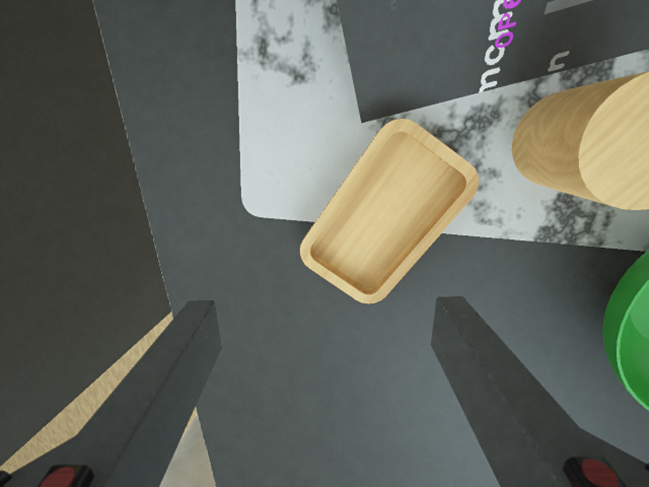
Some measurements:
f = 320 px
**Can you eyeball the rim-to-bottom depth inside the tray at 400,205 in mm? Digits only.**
8

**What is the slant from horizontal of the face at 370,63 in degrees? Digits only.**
42

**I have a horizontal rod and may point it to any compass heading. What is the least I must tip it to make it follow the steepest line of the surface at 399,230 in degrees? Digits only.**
0

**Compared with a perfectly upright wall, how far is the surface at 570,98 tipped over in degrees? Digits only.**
0

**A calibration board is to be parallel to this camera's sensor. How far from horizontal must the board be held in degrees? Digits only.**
20

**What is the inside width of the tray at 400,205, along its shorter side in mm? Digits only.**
41

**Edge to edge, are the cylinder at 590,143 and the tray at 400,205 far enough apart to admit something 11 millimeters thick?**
yep

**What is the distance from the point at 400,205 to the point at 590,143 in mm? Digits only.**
73

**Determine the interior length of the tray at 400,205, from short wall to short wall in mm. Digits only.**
73

